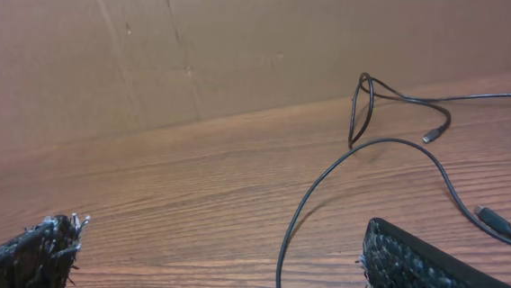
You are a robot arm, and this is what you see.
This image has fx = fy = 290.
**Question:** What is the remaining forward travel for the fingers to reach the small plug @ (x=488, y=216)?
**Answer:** 0.141 m.

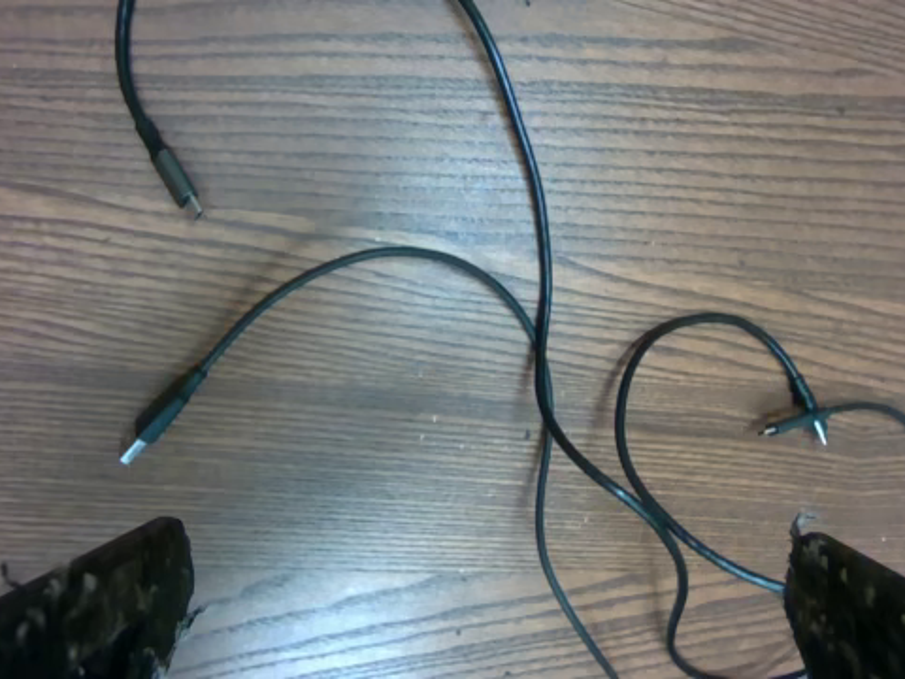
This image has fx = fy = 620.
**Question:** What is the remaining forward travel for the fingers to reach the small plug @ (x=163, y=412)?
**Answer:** 0.146 m.

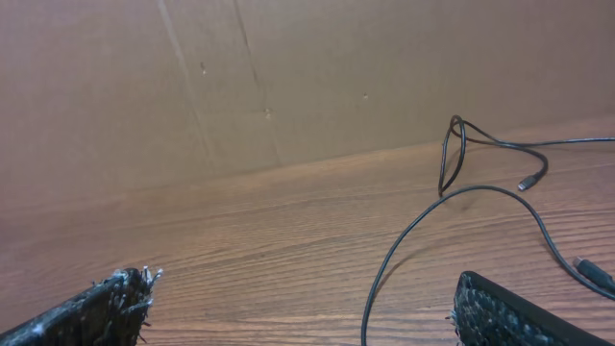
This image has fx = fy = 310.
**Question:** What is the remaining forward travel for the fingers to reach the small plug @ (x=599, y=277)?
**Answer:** 0.133 m.

